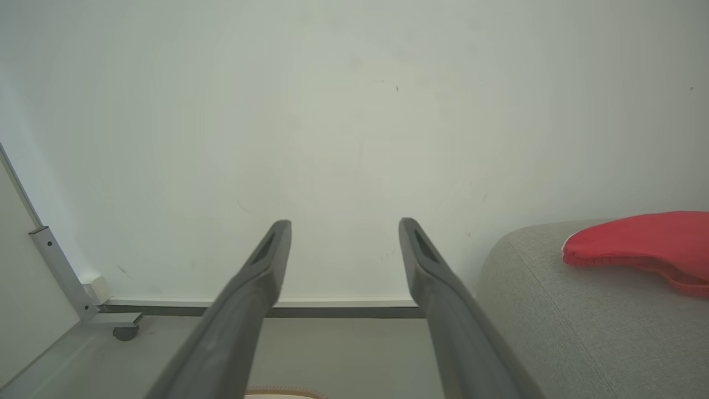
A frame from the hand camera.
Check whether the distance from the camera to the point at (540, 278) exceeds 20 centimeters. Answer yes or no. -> Yes
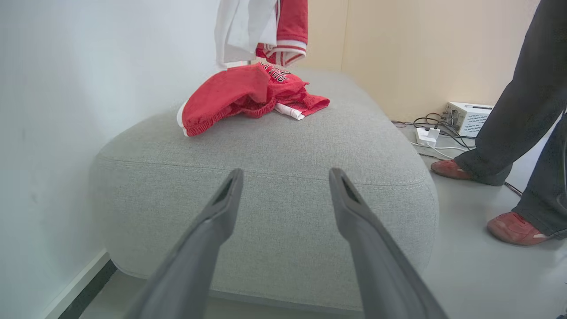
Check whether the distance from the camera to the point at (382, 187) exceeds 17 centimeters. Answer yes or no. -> Yes
